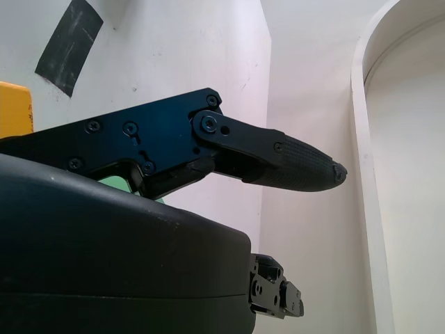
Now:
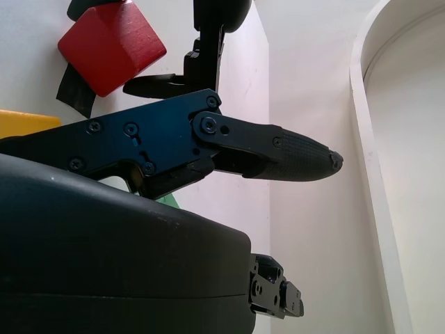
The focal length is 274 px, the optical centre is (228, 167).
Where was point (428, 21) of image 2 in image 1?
[433, 27]
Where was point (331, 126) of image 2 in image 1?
[328, 127]
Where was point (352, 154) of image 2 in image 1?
[347, 155]
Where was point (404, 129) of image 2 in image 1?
[401, 135]
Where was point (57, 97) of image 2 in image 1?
[36, 71]
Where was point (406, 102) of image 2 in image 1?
[405, 108]
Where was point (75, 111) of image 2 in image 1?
[55, 87]
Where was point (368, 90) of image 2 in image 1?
[369, 93]
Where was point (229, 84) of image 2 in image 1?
[226, 76]
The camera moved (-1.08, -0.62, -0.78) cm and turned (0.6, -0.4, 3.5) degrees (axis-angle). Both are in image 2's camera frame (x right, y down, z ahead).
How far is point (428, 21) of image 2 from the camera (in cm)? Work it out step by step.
Same point in image 1: (433, 27)
Lens distortion: small
Without the rotation = (433, 27) rotated by (-0.6, 0.4, -3.5) degrees = (426, 18)
Disparity in y = 18 - 21 = -3 px, too small to triangulate
Depth ≈ 84.1 cm
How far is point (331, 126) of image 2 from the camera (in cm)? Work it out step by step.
Same point in image 1: (328, 127)
Lens distortion: small
Without the rotation = (328, 127) rotated by (-0.6, 0.4, -3.5) degrees = (327, 124)
Disparity in x = 327 - 331 = -4 px, too small to triangulate
Depth ≈ 80.0 cm
